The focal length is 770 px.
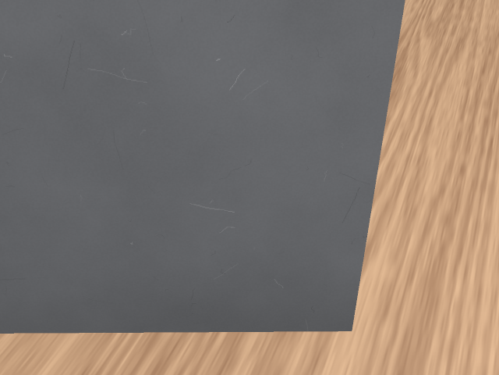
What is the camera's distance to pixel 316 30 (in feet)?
0.848

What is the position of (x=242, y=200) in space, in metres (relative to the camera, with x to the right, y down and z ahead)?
(-0.003, 0.005, 0.293)

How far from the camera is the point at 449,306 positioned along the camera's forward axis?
13.77 inches

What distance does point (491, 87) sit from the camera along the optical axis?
21.76 inches

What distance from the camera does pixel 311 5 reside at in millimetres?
253

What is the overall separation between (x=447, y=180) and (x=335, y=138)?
18.1 centimetres

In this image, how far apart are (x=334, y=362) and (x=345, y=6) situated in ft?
0.476

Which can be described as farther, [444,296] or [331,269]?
[444,296]

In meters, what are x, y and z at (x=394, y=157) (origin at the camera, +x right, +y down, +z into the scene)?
(0.086, -0.018, 0.462)

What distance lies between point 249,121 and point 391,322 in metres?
0.122

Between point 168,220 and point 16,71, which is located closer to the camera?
point 16,71

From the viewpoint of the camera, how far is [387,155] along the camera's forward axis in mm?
464

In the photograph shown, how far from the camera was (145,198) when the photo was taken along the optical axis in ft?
0.952

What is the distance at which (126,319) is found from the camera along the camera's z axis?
322mm

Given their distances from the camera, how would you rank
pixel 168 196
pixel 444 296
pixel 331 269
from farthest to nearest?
pixel 444 296 → pixel 331 269 → pixel 168 196

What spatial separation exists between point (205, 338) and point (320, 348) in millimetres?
48

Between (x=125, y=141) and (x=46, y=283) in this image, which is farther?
(x=46, y=283)

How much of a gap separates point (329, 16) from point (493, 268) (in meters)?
0.179

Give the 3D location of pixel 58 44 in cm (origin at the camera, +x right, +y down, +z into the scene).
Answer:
(-6.3, -4.7, 25.5)

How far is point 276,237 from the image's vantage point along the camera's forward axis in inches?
11.96

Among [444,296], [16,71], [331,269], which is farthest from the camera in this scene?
[444,296]

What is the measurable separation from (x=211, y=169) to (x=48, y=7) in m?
0.080

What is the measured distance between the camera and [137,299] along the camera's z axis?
1.038 ft
